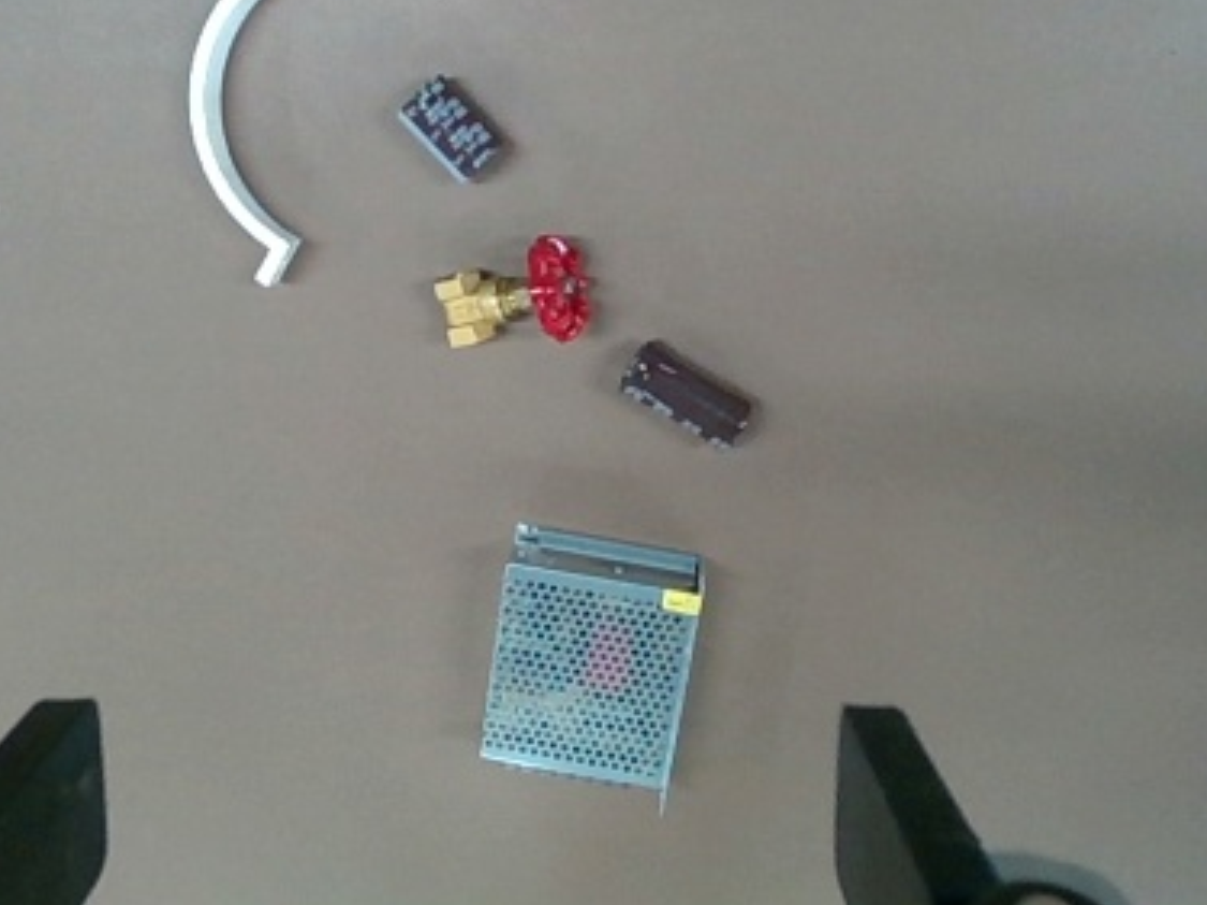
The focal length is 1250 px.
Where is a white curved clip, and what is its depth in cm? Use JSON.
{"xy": [210, 49], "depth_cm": 60.9}
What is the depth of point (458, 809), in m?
0.69
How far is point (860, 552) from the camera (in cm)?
64.4
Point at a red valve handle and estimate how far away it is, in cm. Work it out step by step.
Pixel: (561, 304)
Opposite edges: (548, 235), (569, 339)
Size in pixels = √((569 − 548)² + (339 − 235)²) = 106 px
Physical size ≈ 5.1 cm
Depth = focal length × physical size / size in pixels = 1250 × 5.1 / 106 = 60.1 cm
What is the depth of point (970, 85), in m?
0.60
